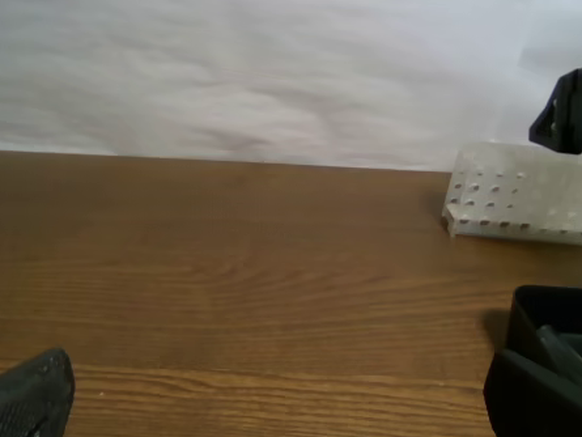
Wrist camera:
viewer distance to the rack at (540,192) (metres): 0.45
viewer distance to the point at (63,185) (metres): 0.53
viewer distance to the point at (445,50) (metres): 0.55
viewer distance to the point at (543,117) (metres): 0.40
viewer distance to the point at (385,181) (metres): 0.59
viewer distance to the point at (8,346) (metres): 0.31
